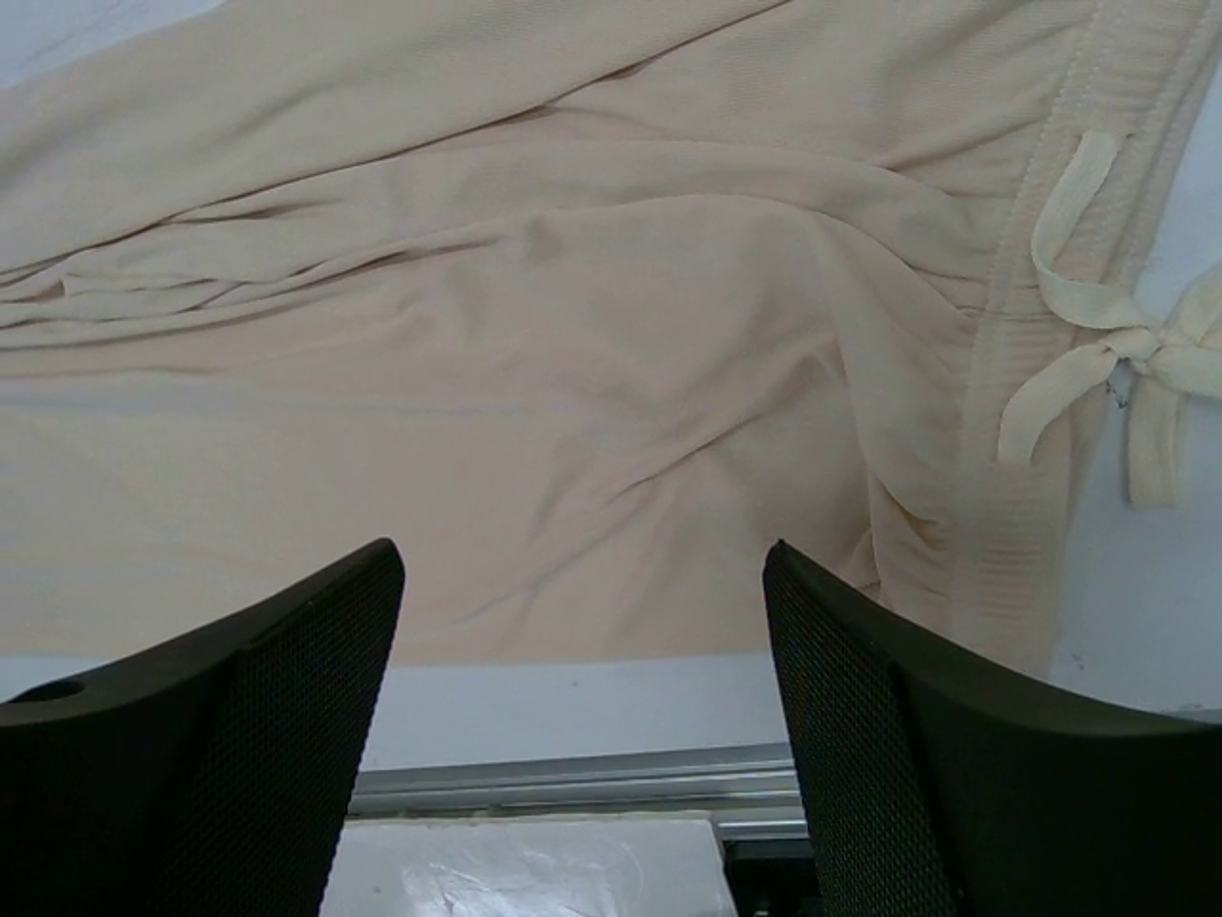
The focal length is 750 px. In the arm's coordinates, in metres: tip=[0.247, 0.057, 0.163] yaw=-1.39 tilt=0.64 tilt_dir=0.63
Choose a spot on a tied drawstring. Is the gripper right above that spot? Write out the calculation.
Tied drawstring: pixel (1173, 354)
Spot straight below the gripper: (719, 396)
Error right in the image ≈ 0.147 m
Error up in the image ≈ 0.024 m
Image right, in the arm's axes = (cos(yaw), sin(yaw)) = (cos(-1.39), sin(-1.39)) = (0.180, -0.984)
Image up, in the arm's axes = (-sin(yaw), cos(yaw)) = (0.984, 0.180)
Move = error right × image right + error up × image up = 0.147 × (0.180, -0.984) + 0.024 × (0.984, 0.180) = (0.050, -0.140) m
Target = tip + move = (0.247, 0.057) + (0.050, -0.140) = (0.297, -0.083) m
Length of the move = √(0.050² + (-0.140)²) = 0.149 m
Lined up (within 0.02 m)? 0.149 ≥ 0.02, so no
